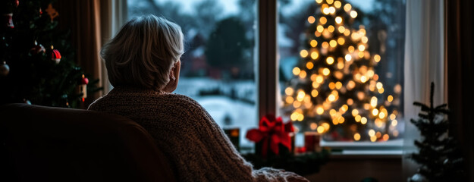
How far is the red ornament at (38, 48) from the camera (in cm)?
235.5
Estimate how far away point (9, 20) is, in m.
2.201
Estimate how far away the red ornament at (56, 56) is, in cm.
242.4
